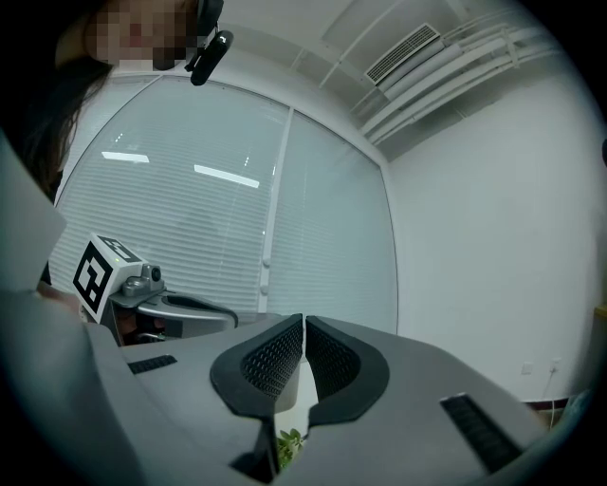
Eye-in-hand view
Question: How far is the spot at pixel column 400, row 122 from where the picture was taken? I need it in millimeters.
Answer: Around 1095 mm

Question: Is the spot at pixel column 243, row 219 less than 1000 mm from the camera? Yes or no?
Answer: Yes

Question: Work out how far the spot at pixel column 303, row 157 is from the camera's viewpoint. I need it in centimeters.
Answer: Around 80.9 cm

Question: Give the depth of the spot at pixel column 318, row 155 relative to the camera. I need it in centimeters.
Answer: Around 88.3 cm

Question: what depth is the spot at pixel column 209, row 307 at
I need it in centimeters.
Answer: Around 15.4 cm

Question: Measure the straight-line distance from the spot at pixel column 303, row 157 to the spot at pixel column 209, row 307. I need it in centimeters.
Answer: Around 90.3 cm

